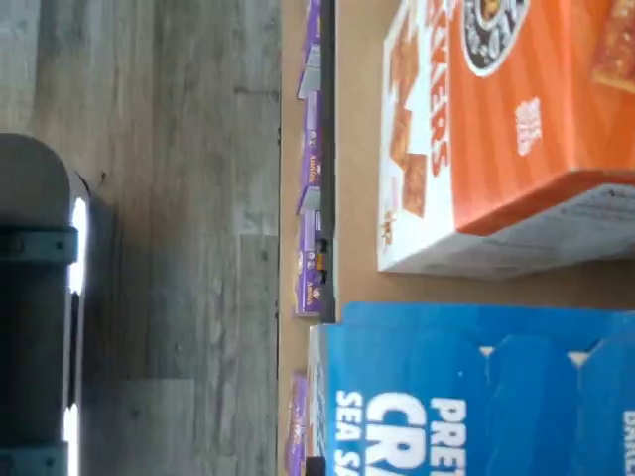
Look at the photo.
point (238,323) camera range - 1039mm.
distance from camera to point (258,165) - 1087mm.
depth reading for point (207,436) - 1003mm.
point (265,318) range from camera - 1047mm.
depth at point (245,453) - 1006mm.
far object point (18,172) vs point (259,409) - Point (259,409).
